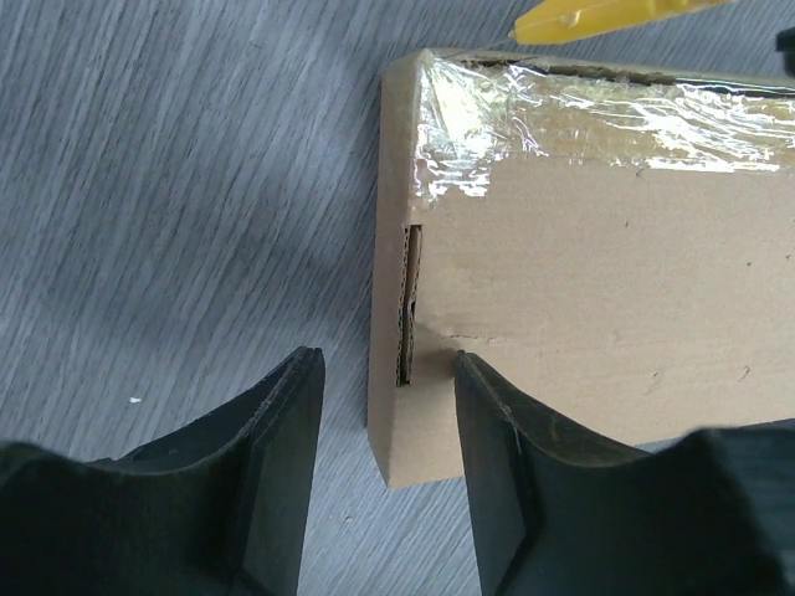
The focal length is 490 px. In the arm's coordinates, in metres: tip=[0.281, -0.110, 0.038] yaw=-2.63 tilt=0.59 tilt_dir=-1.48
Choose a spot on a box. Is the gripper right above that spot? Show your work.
Box: pixel (586, 224)
Spot straight below the gripper: (387, 360)
Error right in the image ~ 0.061 m
Error up in the image ~ 0.041 m
Image right, in the arm's axes = (cos(yaw), sin(yaw)) = (cos(-2.63), sin(-2.63)) = (-0.872, -0.490)
Image up, in the arm's axes = (-sin(yaw), cos(yaw)) = (0.490, -0.872)
Move = error right * image right + error up * image up = 0.061 * (-0.872, -0.490) + 0.041 * (0.490, -0.872) = (-0.033, -0.066) m
Target = tip + move = (0.281, -0.110) + (-0.033, -0.066) = (0.248, -0.176) m
Distance to move = sqrt((-0.033)**2 + (-0.066)**2) = 0.074 m
Lined up (within 0.02 m)? 0.074 >= 0.02, so no
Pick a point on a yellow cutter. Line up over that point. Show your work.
Yellow cutter: pixel (555, 21)
Spot straight below the gripper: (387, 360)
Error right in the image ~ 0.014 m
Error up in the image ~ 0.084 m
Image right, in the arm's axes = (cos(yaw), sin(yaw)) = (cos(-2.63), sin(-2.63)) = (-0.872, -0.490)
Image up, in the arm's axes = (-sin(yaw), cos(yaw)) = (0.490, -0.872)
Move = error right * image right + error up * image up = 0.014 * (-0.872, -0.490) + 0.084 * (0.490, -0.872) = (0.029, -0.080) m
Target = tip + move = (0.281, -0.110) + (0.029, -0.080) = (0.310, -0.190) m
Distance to move = sqrt(0.029**2 + (-0.080)**2) = 0.085 m
Lined up before the move (within 0.02 m)? 0.085 >= 0.02, so no
